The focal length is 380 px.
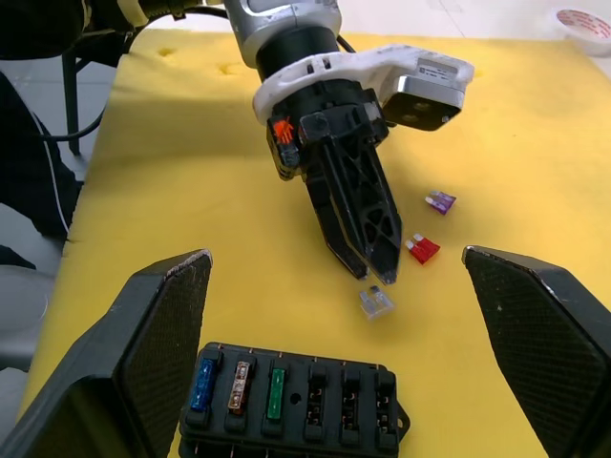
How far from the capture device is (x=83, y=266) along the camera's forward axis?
213 millimetres

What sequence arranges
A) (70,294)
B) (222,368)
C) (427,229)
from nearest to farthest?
(222,368), (70,294), (427,229)

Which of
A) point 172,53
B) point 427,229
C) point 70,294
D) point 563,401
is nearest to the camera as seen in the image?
point 563,401

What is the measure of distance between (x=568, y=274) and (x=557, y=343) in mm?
15

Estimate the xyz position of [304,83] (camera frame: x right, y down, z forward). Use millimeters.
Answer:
(-1, -72, 191)

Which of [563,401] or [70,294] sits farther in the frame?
[70,294]

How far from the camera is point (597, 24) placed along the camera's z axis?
0.54 meters

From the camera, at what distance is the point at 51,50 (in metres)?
0.22

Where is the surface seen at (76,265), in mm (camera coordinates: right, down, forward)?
(-130, 22, 213)

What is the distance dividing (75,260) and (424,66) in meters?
0.22

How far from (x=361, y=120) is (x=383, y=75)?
0.128 ft

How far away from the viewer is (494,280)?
9.1 centimetres

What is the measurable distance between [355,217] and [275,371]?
7.9 centimetres

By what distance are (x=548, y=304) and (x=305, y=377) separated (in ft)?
0.40

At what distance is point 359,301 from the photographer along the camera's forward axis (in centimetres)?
22.0

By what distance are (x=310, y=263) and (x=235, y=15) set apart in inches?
5.83

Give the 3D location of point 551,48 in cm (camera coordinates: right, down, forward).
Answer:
(30.2, -21.9, 46.2)

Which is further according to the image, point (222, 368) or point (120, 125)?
point (120, 125)

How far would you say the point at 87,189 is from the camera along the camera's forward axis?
0.24 m

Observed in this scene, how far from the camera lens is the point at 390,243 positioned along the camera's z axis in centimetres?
18.3

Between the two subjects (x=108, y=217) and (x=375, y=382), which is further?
(x=108, y=217)

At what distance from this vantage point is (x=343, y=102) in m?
0.19

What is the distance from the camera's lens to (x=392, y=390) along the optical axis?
0.17 meters
